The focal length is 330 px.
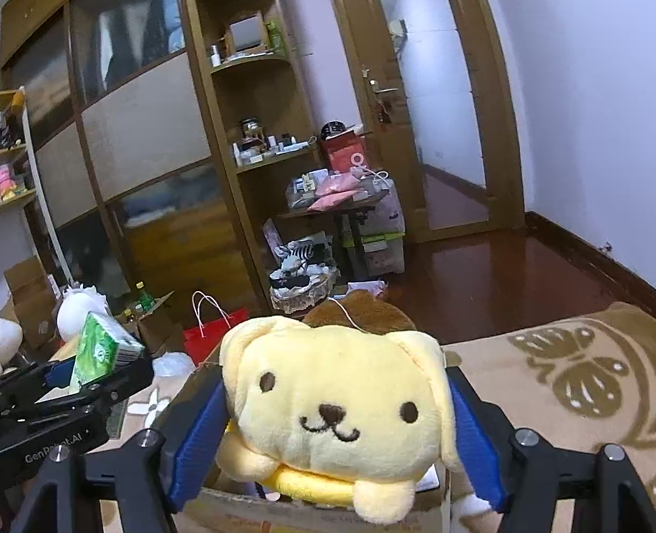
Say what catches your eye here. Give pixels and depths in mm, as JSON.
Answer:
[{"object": "yellow plush dog", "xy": [338, 406], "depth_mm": 87}]

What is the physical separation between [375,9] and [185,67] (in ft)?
3.61

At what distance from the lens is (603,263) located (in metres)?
1.12

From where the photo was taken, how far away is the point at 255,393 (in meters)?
0.09

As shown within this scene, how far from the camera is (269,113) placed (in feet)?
4.52

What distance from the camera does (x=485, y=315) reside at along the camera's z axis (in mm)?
1202

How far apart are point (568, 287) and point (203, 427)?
5.153 ft

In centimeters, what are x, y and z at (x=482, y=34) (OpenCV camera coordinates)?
(87.6, -137.0, 141.9)

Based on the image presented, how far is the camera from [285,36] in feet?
3.99

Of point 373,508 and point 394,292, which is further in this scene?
point 394,292

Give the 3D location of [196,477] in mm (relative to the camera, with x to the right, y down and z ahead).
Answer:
(-33, 52, 65)

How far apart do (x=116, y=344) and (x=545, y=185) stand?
2025mm

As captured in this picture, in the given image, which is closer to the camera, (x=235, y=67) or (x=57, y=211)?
(x=235, y=67)

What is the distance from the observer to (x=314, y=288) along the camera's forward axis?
1.29 metres

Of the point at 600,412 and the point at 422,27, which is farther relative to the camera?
the point at 422,27

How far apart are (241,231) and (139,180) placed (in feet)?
1.79

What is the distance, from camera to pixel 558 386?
10.90 inches

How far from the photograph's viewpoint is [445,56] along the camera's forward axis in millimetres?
1539
